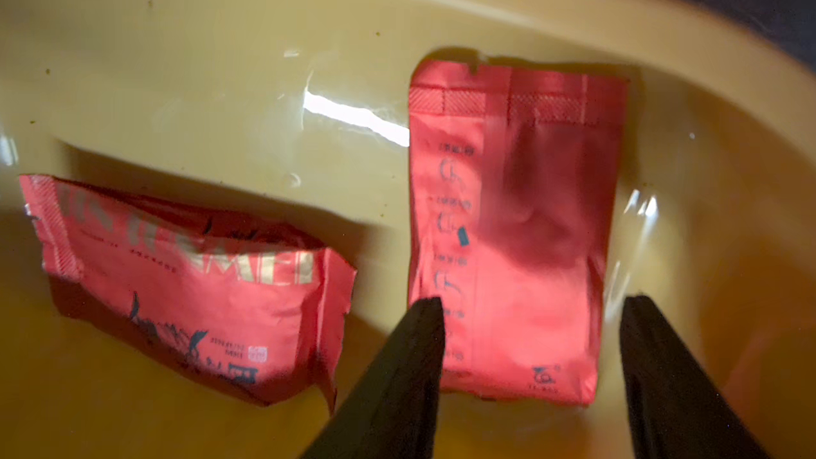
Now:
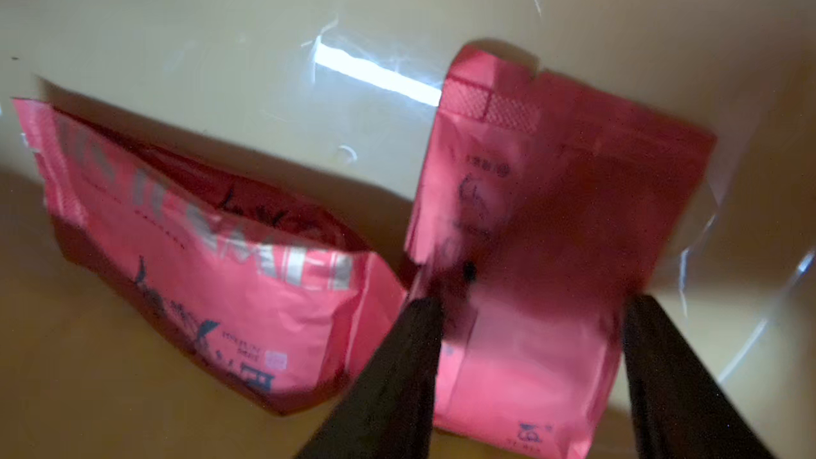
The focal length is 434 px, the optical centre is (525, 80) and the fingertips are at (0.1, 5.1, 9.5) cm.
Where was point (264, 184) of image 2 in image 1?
[236, 212]
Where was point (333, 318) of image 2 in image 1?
[302, 309]
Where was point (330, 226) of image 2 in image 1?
[292, 235]
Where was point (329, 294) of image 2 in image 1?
[296, 288]
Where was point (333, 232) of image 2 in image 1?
[295, 239]
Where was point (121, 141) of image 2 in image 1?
[116, 195]
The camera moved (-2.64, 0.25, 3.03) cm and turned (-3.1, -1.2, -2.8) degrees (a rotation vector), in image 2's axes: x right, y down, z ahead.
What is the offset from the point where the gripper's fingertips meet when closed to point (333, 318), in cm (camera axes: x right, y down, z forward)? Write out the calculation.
Same point in image 1: (302, 309)
Lens distortion: small, but non-square pixels can throw off triangulation
Depth: about 10.6 cm
Right of the camera: about -4.7 cm
Down from the camera: about 5.4 cm
Offset = (right, down, depth) - fingertips = (-4.7, 5.4, 10.6) - (0.1, 5.1, 9.5) = (-4.8, 0.3, 1.1) cm
Would the fingertips close on that exact spot? maybe
